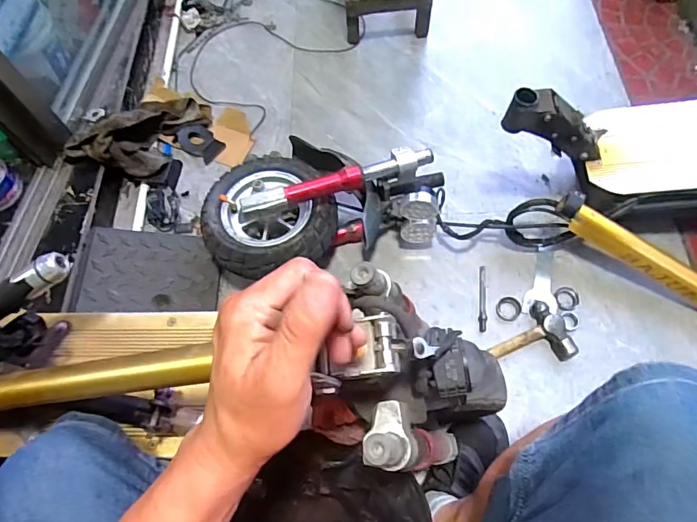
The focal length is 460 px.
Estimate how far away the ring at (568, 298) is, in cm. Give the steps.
Edge pixels: (553, 296), (579, 296)
True size across the line of sight ~ 4.8 cm
Size in the image = 579 - 553 = 26 px
Distance = focal length * true size / size in the image = 460 * 4.8 / 26 = 84.9 cm
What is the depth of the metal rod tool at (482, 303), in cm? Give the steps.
Edge pixels: (482, 265), (482, 332)
True size across the line of sight ~ 12.9 cm
Size in the image = 332 - 265 = 67 px
Distance = focal length * true size / size in the image = 460 * 12.9 / 67 = 88.6 cm
